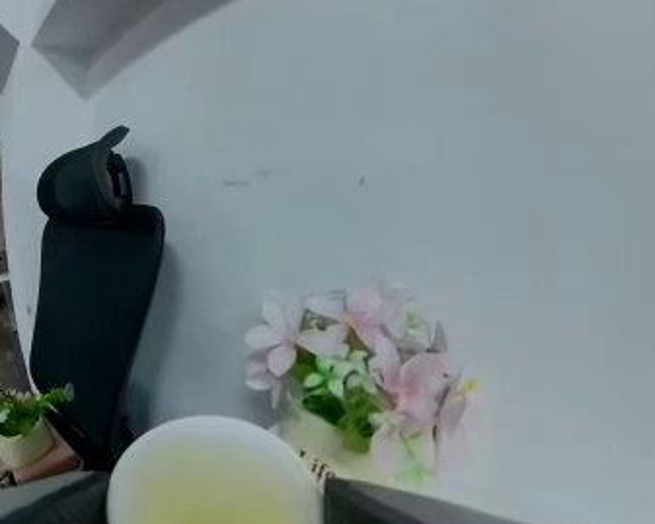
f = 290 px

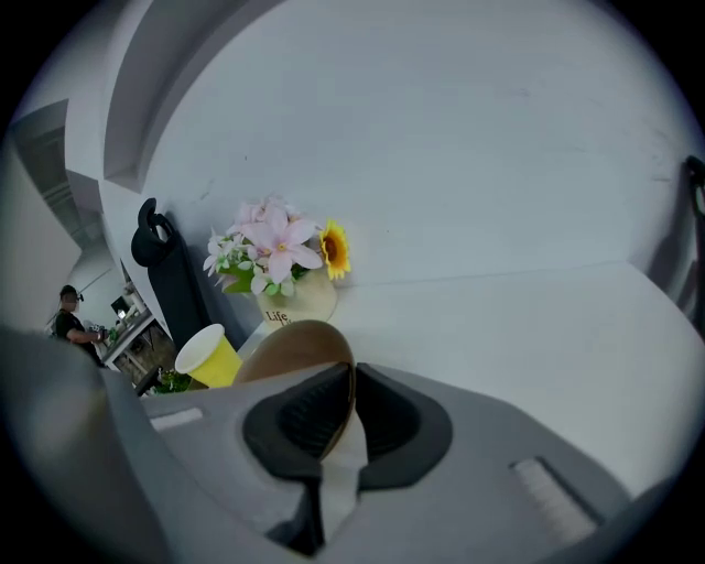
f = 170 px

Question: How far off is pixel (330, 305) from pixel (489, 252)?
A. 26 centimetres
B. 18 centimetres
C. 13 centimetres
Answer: A

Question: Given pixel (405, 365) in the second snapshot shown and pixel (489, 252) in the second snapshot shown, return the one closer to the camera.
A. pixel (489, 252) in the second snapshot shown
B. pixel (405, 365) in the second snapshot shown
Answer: B

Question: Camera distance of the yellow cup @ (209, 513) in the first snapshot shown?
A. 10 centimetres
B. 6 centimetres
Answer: B

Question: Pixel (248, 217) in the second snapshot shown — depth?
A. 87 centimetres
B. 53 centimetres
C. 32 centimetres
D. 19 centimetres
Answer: D

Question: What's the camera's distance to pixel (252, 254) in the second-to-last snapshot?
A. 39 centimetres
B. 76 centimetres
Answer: A

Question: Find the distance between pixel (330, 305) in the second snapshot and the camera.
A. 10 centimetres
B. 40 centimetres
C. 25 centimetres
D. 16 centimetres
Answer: C

